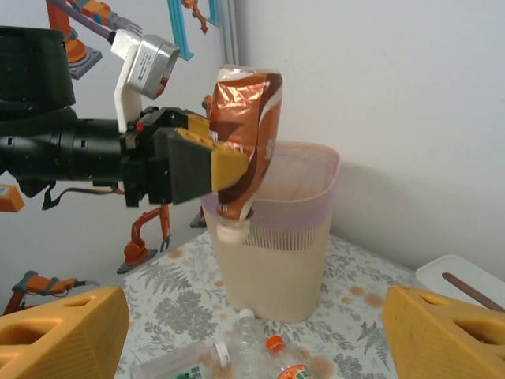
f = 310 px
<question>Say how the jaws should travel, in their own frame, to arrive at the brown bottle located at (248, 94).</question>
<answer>0.5 cm to the left, 2.9 cm up, 19.1 cm forward</answer>
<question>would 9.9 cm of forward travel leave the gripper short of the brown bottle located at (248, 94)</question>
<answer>Yes</answer>
